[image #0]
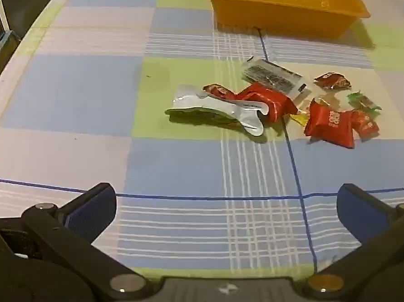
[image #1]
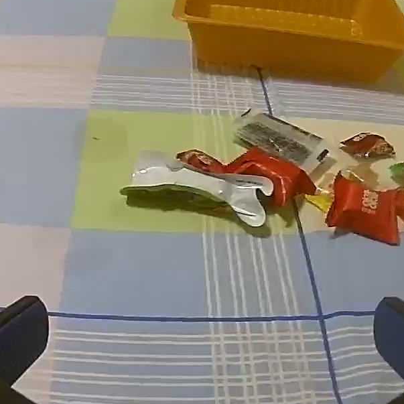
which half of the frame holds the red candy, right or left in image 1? right
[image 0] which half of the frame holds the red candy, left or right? right
